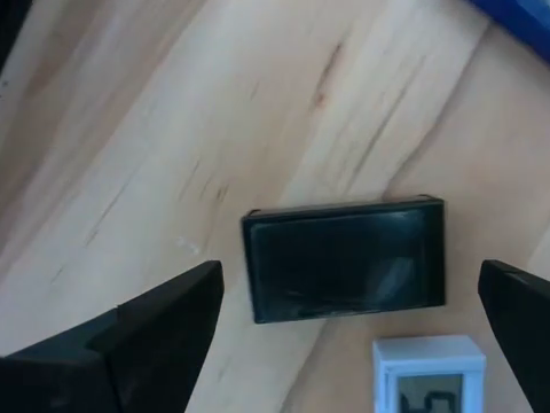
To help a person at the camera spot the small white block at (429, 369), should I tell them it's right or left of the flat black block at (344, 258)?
right
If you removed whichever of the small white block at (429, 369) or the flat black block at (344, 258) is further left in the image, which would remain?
the small white block
